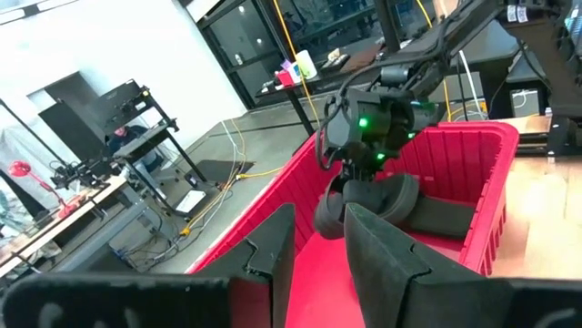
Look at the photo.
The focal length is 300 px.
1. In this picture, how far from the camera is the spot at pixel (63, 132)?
3036 mm
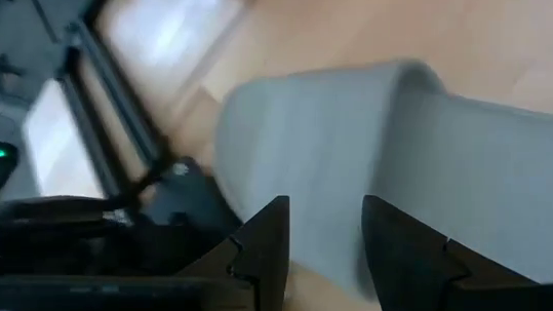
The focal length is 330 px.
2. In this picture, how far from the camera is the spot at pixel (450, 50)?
175 mm
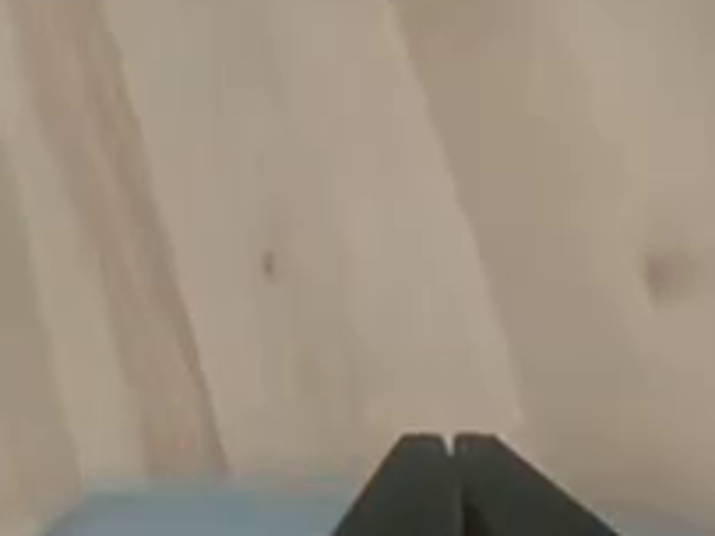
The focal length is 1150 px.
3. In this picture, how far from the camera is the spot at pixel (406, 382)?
363 mm
